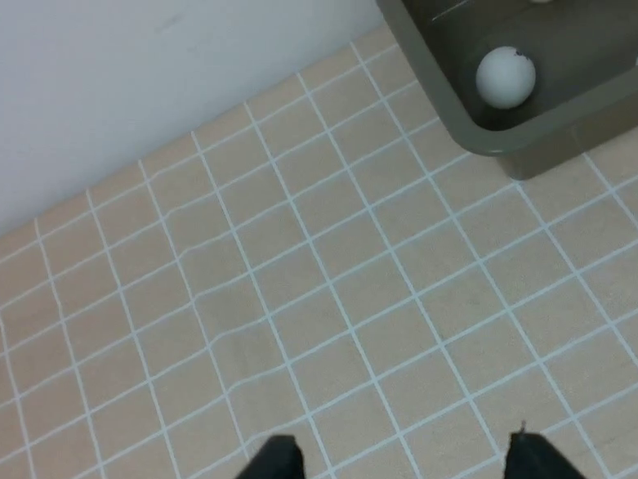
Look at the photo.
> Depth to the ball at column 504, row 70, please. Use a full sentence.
The ball at column 504, row 70 has a depth from the camera of 48.9cm.
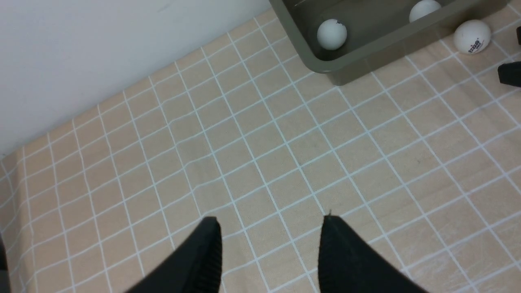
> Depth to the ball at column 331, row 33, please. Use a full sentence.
The ball at column 331, row 33 has a depth from the camera of 48.6cm.
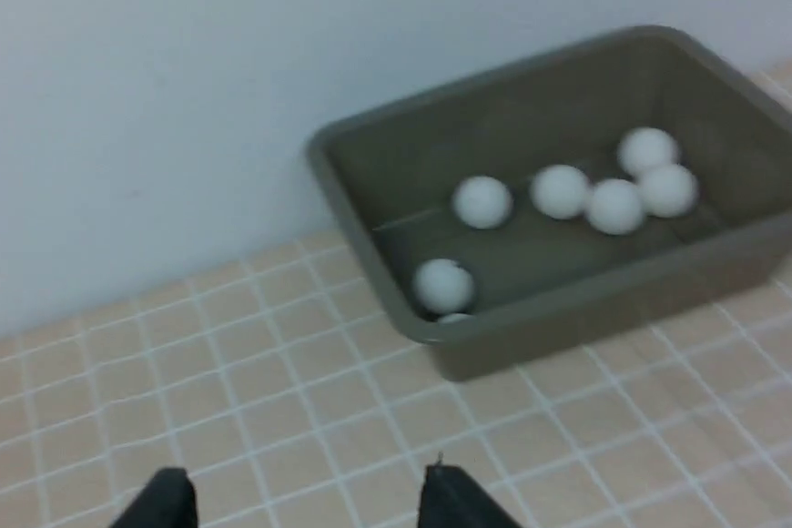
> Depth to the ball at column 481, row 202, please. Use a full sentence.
The ball at column 481, row 202 has a depth from the camera of 61.8cm.
